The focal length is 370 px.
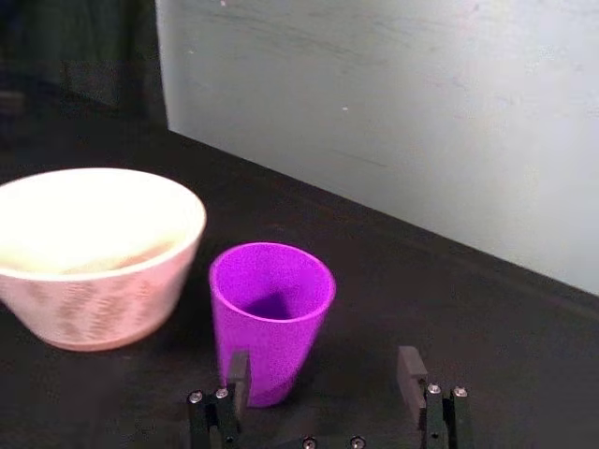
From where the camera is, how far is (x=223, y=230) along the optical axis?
0.375 m

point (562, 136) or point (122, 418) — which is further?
point (562, 136)

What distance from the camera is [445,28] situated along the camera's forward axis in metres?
0.600

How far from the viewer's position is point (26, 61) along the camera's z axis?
0.747 m

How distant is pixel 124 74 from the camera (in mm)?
822

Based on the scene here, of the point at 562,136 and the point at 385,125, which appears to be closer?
the point at 562,136

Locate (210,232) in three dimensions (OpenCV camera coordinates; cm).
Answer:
(-8.9, 0.7, 37.0)

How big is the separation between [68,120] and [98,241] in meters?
0.371

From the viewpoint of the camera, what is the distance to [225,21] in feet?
2.575

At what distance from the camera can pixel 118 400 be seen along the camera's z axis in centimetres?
21.6

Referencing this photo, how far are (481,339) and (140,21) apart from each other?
2.790 ft

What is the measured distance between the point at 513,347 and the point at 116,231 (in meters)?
0.335

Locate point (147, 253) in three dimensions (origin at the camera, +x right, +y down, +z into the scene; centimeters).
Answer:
(-12.2, 2.3, 29.6)

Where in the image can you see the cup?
(269, 317)

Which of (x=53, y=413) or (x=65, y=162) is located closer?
(x=53, y=413)

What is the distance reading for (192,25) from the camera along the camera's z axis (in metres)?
0.826

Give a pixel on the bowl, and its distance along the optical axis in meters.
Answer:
[93,253], 0.288 meters

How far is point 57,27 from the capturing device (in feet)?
2.460

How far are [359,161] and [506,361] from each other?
1.750ft
